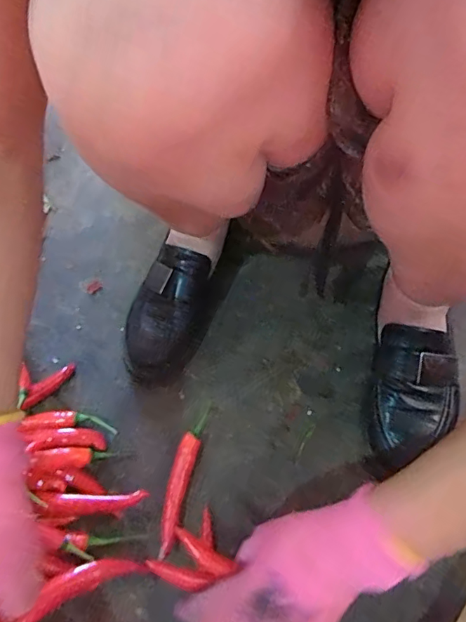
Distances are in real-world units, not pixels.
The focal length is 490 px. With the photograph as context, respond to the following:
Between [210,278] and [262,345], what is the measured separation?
9.8 centimetres

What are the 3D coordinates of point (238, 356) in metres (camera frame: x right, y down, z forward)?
(0.007, 0.052, 0.563)

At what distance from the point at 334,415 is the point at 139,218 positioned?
394mm

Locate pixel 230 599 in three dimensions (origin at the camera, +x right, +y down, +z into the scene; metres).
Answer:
(-0.002, 0.201, 0.340)

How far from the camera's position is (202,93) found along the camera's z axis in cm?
18.2

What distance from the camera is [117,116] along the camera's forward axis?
0.19 metres

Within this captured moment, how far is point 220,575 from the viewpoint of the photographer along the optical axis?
36.0 cm

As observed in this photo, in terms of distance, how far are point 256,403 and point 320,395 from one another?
0.07m

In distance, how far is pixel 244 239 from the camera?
0.57 metres

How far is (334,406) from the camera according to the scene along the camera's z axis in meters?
0.52

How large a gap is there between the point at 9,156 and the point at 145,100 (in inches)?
6.82

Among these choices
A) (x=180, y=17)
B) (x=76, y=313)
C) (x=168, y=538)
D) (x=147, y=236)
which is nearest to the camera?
(x=180, y=17)

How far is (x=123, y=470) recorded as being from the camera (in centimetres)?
50.5

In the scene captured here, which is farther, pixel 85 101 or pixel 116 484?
pixel 116 484

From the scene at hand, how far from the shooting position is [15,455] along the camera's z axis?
31.9 cm

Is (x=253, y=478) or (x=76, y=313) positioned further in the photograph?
(x=76, y=313)

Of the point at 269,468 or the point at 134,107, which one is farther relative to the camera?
the point at 269,468

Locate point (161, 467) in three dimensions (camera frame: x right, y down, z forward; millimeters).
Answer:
(-75, 162, 505)

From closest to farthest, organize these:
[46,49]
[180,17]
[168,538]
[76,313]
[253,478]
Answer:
1. [180,17]
2. [46,49]
3. [168,538]
4. [253,478]
5. [76,313]

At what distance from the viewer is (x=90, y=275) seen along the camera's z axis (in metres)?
0.65

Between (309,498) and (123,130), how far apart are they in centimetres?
39.0

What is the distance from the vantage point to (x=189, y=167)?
23.0cm

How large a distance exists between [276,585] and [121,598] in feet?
0.62
